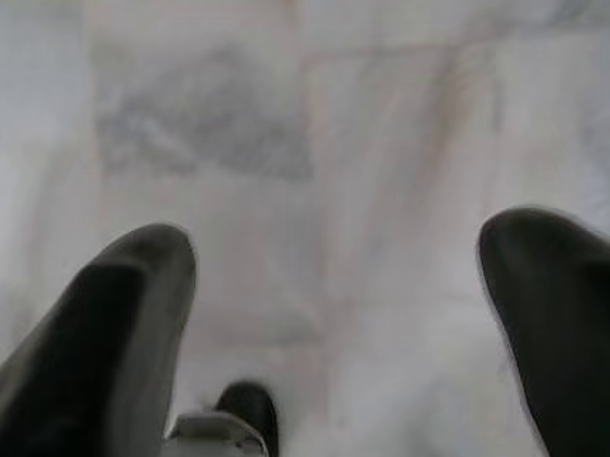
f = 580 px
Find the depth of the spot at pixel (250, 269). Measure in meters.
0.646

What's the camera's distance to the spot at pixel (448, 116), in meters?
0.652

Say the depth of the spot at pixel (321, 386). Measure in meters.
0.628

